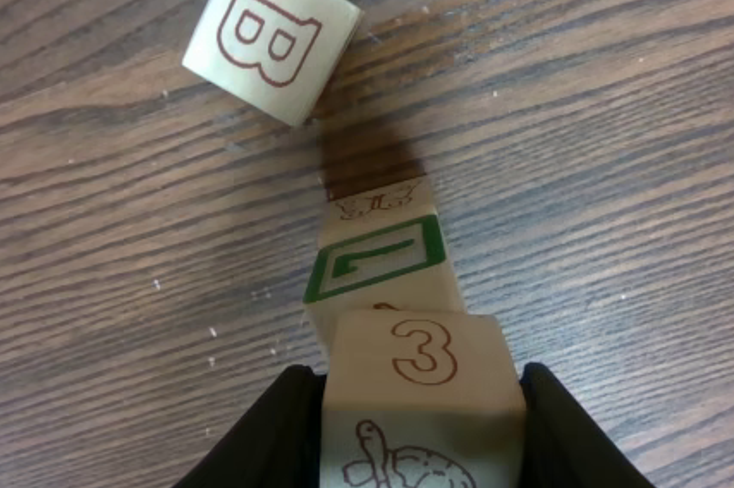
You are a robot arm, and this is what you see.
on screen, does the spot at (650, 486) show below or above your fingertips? In the frame, the spot at (650, 486) is below the fingertips.
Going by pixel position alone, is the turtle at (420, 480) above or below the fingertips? In the camera image, the turtle at (420, 480) is below the fingertips.
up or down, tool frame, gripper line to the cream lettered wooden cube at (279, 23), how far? Shift 5.3 cm up to line up.
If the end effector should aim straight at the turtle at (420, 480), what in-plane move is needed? Approximately 0.4 cm to the right and 0.0 cm down.
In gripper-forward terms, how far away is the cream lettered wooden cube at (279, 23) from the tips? 5.3 cm along the approach axis.
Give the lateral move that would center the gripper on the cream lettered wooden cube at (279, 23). Looks like 2.5 cm to the left.
